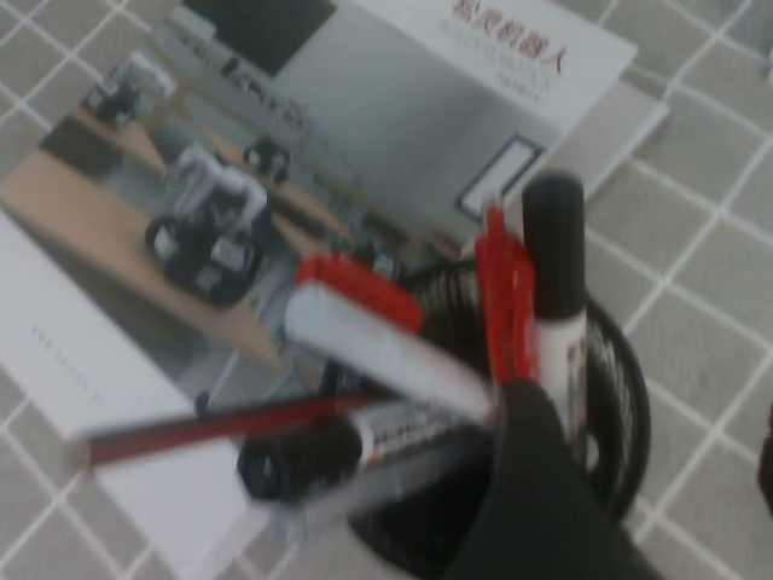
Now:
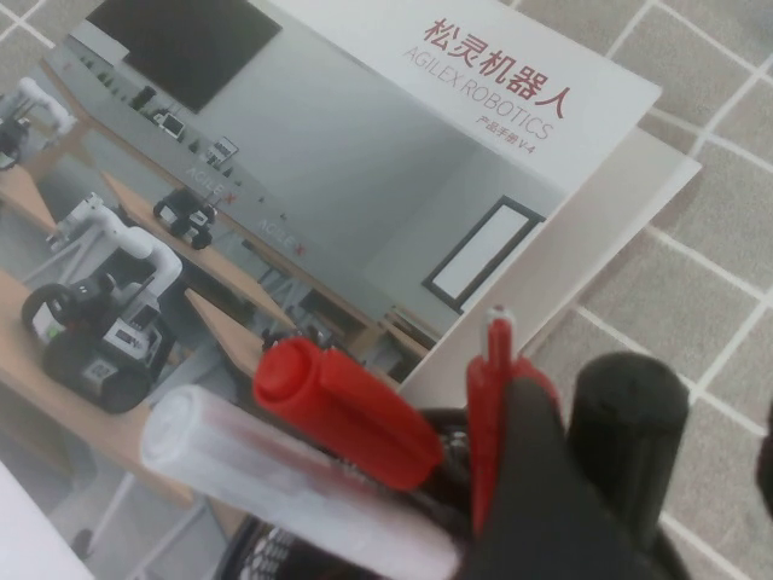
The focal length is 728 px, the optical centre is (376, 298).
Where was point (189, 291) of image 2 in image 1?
[273, 216]
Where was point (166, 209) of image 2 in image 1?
[252, 153]
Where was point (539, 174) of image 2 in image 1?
[543, 118]
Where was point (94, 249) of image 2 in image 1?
[198, 185]
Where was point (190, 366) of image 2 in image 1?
[277, 272]
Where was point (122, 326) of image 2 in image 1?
[223, 245]
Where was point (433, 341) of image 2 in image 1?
[460, 246]
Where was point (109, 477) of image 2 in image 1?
[222, 351]
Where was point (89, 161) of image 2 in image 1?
[189, 117]
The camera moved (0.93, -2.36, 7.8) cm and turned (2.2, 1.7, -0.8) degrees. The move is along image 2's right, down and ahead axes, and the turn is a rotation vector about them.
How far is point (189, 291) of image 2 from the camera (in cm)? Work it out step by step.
Same point in image 1: (273, 216)
Lens distortion: small
With the camera's turn undone = (273, 216) rotated by (-2.2, -1.7, 0.8) degrees = (252, 242)
Shift in x = 252 - 189 = 63 px
Pixels from centre = 252 - 376 = -124 px
Depth = (focal length * move right - pixels from centre * move ahead) / shift = (728 * 0.93 - (-124) * 7.8) / 63 = (677.04 - (-967.2)) / 63 = 1644.24 / 63 = 26.1 cm
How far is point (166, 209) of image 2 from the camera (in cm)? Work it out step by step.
Same point in image 1: (252, 153)
Lens distortion: small
With the camera's turn undone = (252, 153) rotated by (-2.2, -1.7, 0.8) degrees = (232, 179)
Shift in x = 232 - 166 = 66 px
Pixels from centre = 232 - 376 = -144 px
Depth = (focal length * move right - pixels from centre * move ahead) / shift = (728 * 0.93 - (-144) * 7.8) / 66 = (677.04 - (-1123.2)) / 66 = 1800.24 / 66 = 27.3 cm
